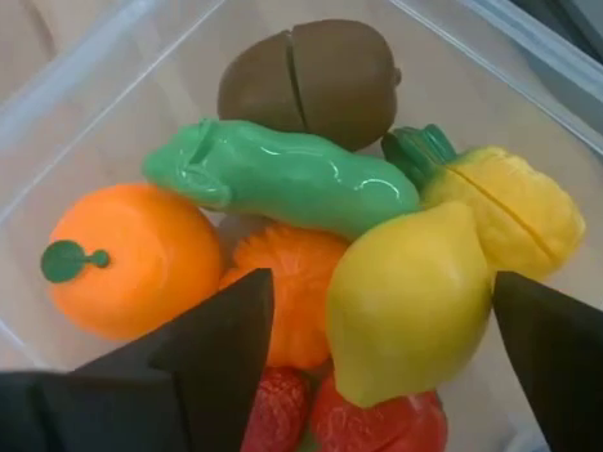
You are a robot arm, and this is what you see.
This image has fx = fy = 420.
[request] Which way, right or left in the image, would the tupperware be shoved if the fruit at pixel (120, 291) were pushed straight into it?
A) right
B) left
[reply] A
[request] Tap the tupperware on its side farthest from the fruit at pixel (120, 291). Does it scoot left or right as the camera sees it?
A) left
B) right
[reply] A
